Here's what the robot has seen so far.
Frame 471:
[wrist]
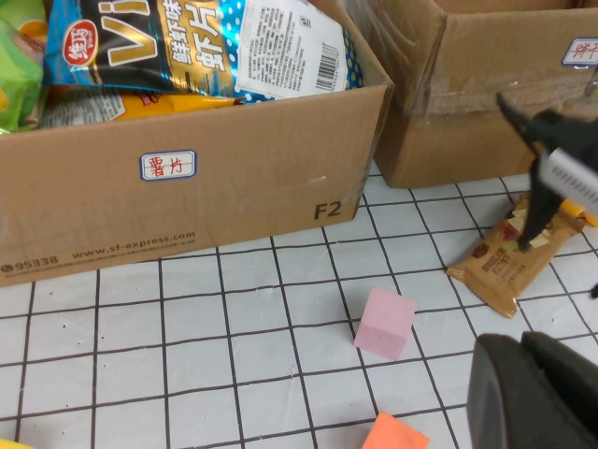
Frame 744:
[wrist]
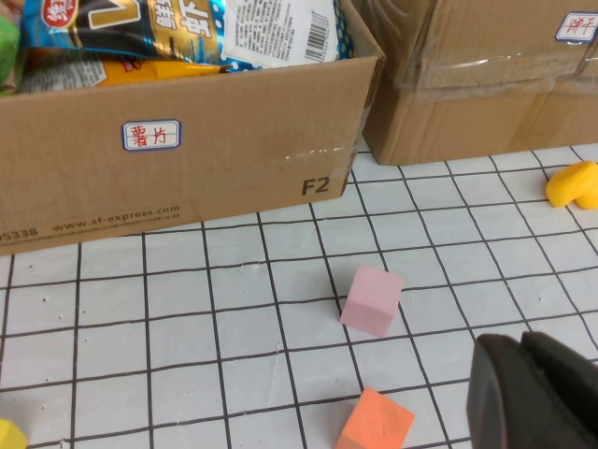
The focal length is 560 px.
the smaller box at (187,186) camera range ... 42.5 cm
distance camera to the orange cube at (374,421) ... 33.9 cm
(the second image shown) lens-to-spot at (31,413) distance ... 35.6 cm
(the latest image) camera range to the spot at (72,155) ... 36.6 cm
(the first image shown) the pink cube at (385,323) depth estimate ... 40.1 cm
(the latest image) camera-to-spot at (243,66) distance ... 38.0 cm
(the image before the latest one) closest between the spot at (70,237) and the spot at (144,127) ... the spot at (144,127)
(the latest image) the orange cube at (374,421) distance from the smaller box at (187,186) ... 21.4 cm
